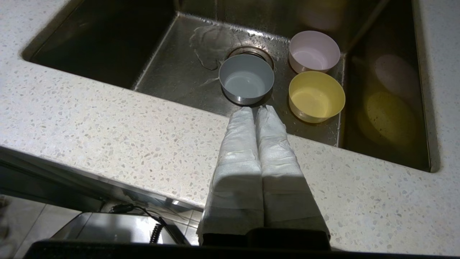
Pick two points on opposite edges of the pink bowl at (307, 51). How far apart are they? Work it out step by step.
Actual size ≈ 9.9 cm
Opposite edges: (289, 51), (339, 51)
Apparent size = 339 - 289 = 50 px
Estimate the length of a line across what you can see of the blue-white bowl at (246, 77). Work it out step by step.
Actual size ≈ 10.6 cm
Opposite edges: (224, 94), (266, 62)
Apparent size = sqrt((266 - 224)^2 + (94 - 62)^2) = 53 px
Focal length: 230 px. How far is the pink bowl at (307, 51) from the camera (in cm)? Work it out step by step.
Depth = focal length * actual size / apparent size = 230 * 9.9 / 50 = 45.5 cm
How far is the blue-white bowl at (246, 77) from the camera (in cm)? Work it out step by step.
Depth = focal length * actual size / apparent size = 230 * 10.6 / 53 = 46.0 cm
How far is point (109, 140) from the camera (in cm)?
22.8
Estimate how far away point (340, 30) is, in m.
0.457
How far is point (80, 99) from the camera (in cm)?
25.0
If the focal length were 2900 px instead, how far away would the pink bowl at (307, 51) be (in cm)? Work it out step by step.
Depth = focal length * actual size / apparent size = 2900 * 9.9 / 50 = 574.2 cm
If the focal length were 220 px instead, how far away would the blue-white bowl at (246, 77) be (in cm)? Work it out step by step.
Depth = focal length * actual size / apparent size = 220 * 10.6 / 53 = 44.0 cm
